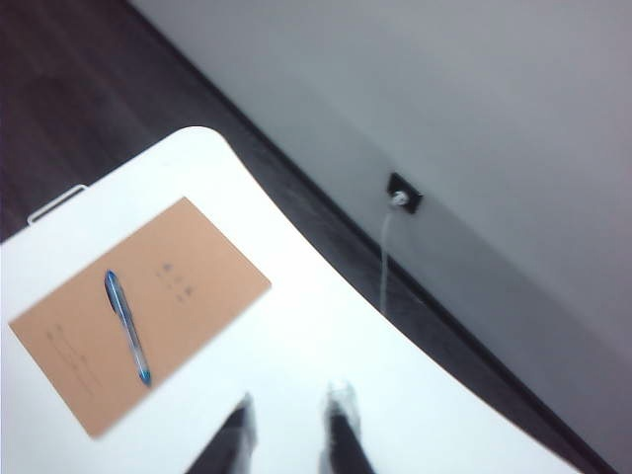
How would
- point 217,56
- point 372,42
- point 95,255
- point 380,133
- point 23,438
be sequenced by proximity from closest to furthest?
point 23,438, point 95,255, point 372,42, point 380,133, point 217,56

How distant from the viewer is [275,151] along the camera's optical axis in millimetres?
1519

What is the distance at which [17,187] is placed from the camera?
1.457m

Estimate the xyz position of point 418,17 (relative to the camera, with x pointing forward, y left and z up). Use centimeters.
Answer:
(69.0, -14.8, 33.4)

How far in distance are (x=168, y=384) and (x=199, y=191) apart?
25.9 centimetres

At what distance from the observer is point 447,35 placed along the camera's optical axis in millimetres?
666

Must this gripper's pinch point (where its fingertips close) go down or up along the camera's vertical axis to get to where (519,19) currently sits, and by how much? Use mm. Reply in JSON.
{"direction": "up", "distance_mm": 307}

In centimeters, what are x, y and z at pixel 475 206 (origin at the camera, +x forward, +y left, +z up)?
(86.4, -29.5, 5.5)

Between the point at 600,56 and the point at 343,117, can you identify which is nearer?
the point at 600,56

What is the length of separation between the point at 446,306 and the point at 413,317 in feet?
0.359

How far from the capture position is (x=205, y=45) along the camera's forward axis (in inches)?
56.41

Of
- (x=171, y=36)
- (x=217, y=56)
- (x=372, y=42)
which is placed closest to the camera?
(x=372, y=42)

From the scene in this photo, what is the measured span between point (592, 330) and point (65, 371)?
33.13 inches

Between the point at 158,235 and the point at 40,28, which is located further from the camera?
the point at 40,28

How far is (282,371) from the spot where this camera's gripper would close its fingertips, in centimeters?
44.7

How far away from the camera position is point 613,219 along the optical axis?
64.0cm

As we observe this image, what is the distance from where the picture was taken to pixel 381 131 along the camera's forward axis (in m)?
0.957

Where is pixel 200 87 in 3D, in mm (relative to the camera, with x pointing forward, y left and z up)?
(1671, 448, 550)

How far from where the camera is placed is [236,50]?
128.2cm

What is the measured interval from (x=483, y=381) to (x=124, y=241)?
3.320 feet

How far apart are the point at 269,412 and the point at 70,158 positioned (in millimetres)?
1355

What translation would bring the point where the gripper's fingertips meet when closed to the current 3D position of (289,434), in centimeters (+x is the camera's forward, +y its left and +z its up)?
(39.9, 2.6, -18.1)

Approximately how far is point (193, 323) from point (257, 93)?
3.176 ft

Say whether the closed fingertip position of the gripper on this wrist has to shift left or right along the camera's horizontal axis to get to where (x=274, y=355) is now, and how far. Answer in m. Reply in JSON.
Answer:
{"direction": "left", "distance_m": 0.047}

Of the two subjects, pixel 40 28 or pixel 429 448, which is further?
pixel 40 28

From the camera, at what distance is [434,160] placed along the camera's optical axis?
87.6 cm

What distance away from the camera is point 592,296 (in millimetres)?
770
